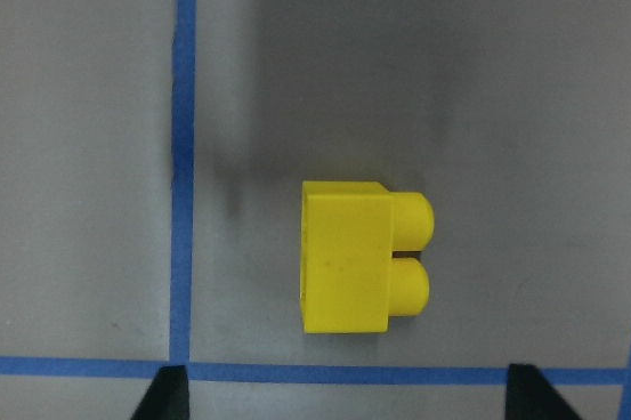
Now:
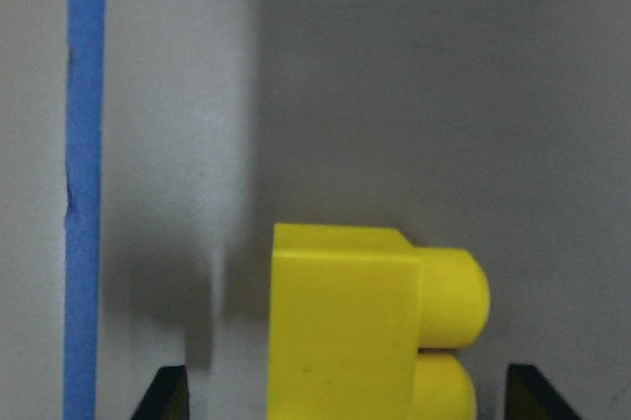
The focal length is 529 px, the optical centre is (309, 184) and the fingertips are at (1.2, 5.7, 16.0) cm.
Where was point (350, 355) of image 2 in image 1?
[353, 255]
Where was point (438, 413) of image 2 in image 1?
[406, 290]
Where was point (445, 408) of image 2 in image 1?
[411, 287]
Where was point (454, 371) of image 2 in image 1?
[415, 264]
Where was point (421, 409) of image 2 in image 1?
[396, 288]
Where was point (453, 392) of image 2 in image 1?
[415, 277]
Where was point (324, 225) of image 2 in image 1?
[333, 179]
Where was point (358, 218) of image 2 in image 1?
[354, 175]
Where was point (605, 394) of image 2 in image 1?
[514, 283]
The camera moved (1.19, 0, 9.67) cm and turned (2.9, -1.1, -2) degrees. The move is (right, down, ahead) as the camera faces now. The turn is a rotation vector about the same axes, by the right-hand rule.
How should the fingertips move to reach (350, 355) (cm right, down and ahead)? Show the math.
Match in image 1: (353, 255)
Lens distortion: small
Corrected for the turn = (353, 255) rotated by (-2.9, 1.1, 2) degrees = (361, 284)
Disparity in y = 284 - 355 = -71 px
Pixels from centre = 284 - 184 = 100 px
Depth = (focal length · move down - pixels from centre · move ahead) / disparity = (529 · 0 - 100 · 9.67) / (-71) = (0 - 967) / (-71) = -967 / (-71) = 13.6 cm
Right of the camera = (x - centre x) · depth / focal length = (350 - 309) · 13.6 / 529 = 1.1 cm
Down from the camera = (y - centre y) · depth / focal length = (355 - 184) · 13.6 / 529 = 4.4 cm
From the fingertips = (right, down, depth) - fingertips = (1.1, 4.4, 13.6) - (1.2, 5.7, 16.0) = (-0.1, -1.3, -2.4) cm
Between the fingers? maybe
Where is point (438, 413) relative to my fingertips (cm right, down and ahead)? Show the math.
Match in image 1: (406, 290)
Lens distortion: small
Corrected for the turn = (406, 290) rotated by (-2.9, 1.1, 2) degrees = (413, 322)
Disparity in y = 322 - 413 = -91 px
Pixels from centre = 322 - 184 = 138 px
Depth = (focal length · move down - pixels from centre · move ahead) / disparity = (529 · 0 - 138 · 9.67) / (-91) = (0 - 1334.46) / (-91) = -1334.46 / (-91) = 14.7 cm
Right of the camera = (x - centre x) · depth / focal length = (438 - 309) · 14.7 / 529 = 3.6 cm
Down from the camera = (y - centre y) · depth / focal length = (413 - 184) · 14.7 / 529 = 6.4 cm
From the fingertips = (right, down, depth) - fingertips = (3.6, 6.4, 14.7) - (1.2, 5.7, 16.0) = (2.4, 0.7, -1.3) cm
Between the fingers? maybe
